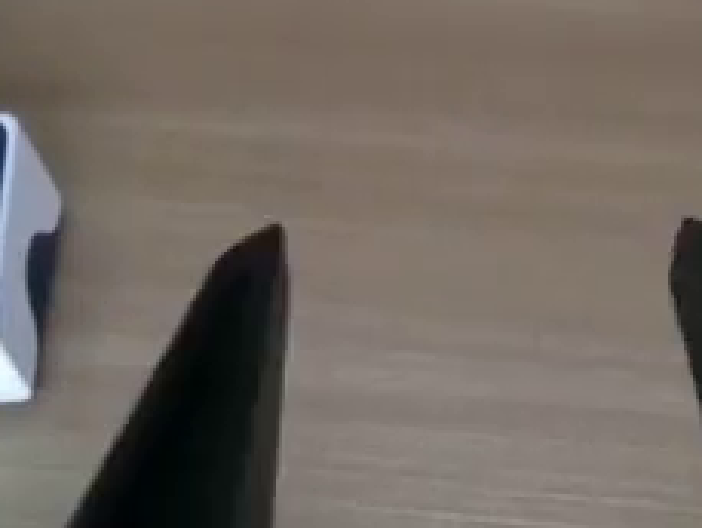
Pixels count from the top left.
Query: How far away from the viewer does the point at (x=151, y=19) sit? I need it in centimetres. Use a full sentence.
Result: From where the picture was taken, the point at (x=151, y=19) is about 55.8 centimetres away.
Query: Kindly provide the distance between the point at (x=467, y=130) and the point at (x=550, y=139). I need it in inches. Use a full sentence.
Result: The estimated distance from the point at (x=550, y=139) to the point at (x=467, y=130) is 1.6 inches.
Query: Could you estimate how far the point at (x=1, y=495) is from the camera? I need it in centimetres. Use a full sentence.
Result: In this image, the depth of the point at (x=1, y=495) is roughly 40.9 centimetres.
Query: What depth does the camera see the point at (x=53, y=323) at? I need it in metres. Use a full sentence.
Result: The point at (x=53, y=323) appears at a camera distance of 0.453 metres.
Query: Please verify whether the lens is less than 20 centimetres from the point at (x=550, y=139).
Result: no
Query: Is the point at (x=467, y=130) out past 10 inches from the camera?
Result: yes
